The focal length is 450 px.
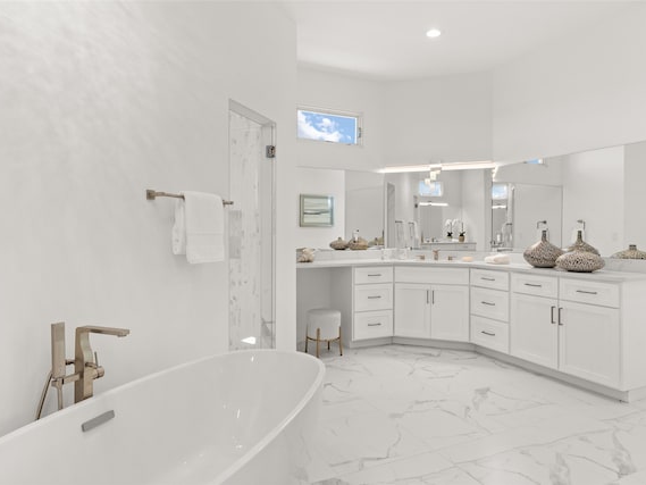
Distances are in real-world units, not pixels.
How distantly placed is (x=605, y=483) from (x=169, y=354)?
7.19 feet

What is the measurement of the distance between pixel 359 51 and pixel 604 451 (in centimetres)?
372

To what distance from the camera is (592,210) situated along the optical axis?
3746 millimetres

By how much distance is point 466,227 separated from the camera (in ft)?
16.1

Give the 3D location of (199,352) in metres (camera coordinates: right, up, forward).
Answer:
(-0.72, -0.64, 2.64)

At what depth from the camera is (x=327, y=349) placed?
14.9ft

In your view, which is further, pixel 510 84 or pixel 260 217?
pixel 510 84

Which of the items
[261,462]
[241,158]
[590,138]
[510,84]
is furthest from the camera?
[510,84]

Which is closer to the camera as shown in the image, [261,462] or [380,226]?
[261,462]

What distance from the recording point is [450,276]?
4.44 meters

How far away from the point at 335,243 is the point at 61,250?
3233mm

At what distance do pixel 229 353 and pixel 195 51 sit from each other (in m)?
1.65

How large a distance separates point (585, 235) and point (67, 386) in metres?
3.85

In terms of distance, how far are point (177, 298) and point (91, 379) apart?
80 cm

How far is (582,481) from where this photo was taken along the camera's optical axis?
6.84 ft

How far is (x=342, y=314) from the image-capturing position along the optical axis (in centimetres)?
465

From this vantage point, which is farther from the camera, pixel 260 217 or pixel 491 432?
pixel 260 217

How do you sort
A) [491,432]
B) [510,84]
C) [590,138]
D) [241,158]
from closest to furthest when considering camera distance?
1. [491,432]
2. [241,158]
3. [590,138]
4. [510,84]

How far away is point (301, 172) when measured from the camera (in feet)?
15.0

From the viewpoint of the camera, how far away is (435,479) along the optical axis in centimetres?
211

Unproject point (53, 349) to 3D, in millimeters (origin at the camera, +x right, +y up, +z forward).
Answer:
(-927, -368, 1579)

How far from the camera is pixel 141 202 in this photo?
2144 mm

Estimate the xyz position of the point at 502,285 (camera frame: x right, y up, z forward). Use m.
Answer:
(1.60, -0.38, 4.01)
